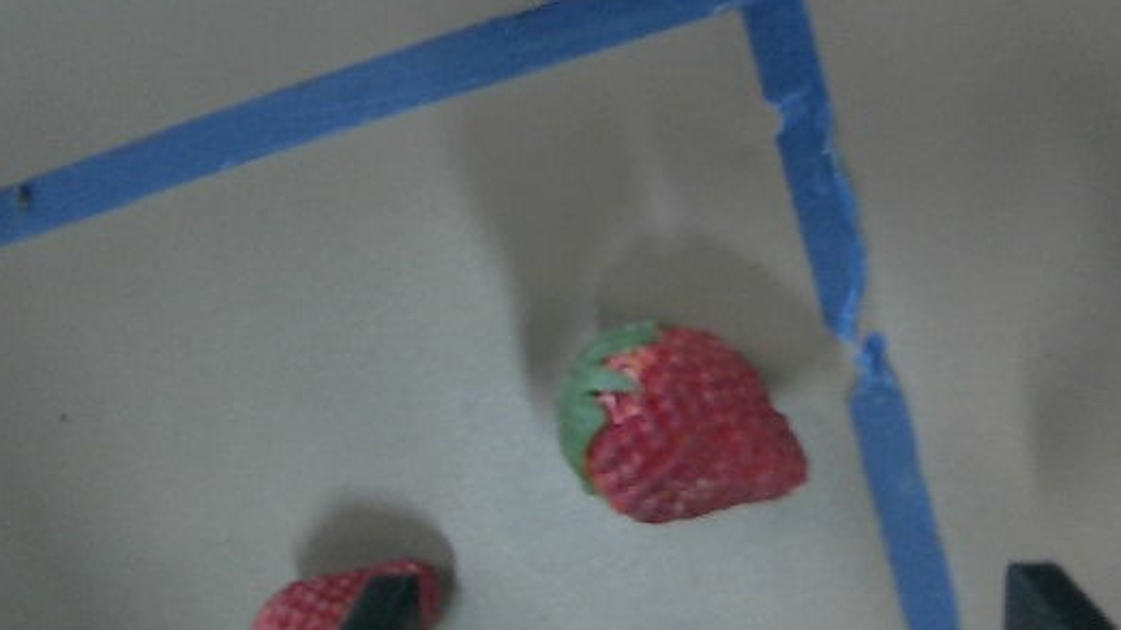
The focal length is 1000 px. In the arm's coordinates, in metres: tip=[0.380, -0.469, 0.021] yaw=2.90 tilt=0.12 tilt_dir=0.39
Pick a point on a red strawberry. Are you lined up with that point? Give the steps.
Red strawberry: pixel (674, 431)
Spot straight below the gripper: (710, 536)
Gap right in the image ≈ -0.004 m
Gap up in the image ≈ 0.031 m
Image right, in the arm's axes = (cos(yaw), sin(yaw)) = (cos(2.90), sin(2.90)) = (-0.971, 0.239)
Image up, in the arm's axes = (-sin(yaw), cos(yaw)) = (-0.239, -0.971)
Move = gap right * image right + gap up * image up = -0.004 * (-0.971, 0.239) + 0.031 * (-0.239, -0.971) = (-0.004, -0.031) m
New position = tip + move = (0.380, -0.469) + (-0.004, -0.031) = (0.376, -0.500) m
Distance to move = sqrt((-0.004)^2 + (-0.031)^2) = 0.031 m
Lined up (within 0.02 m)? 0.031 >= 0.02, so no
